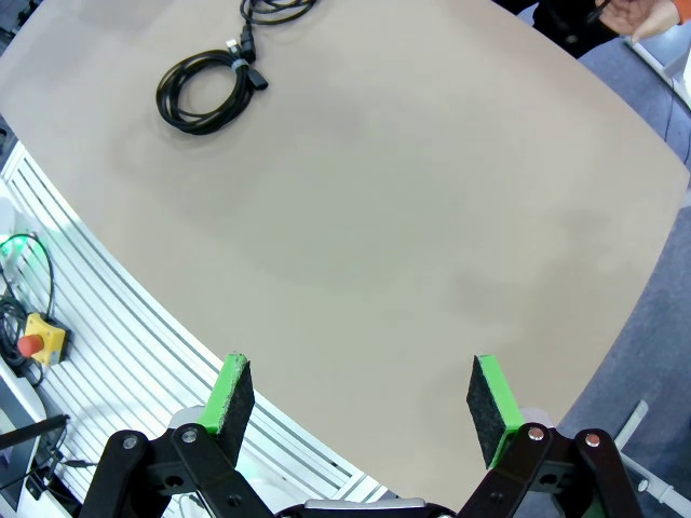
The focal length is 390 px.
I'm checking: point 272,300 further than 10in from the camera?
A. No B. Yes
B. Yes
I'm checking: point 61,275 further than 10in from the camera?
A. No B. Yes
B. Yes
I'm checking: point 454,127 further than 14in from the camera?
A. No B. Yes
B. Yes
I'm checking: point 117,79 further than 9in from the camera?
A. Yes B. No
A. Yes
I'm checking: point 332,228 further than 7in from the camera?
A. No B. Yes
B. Yes
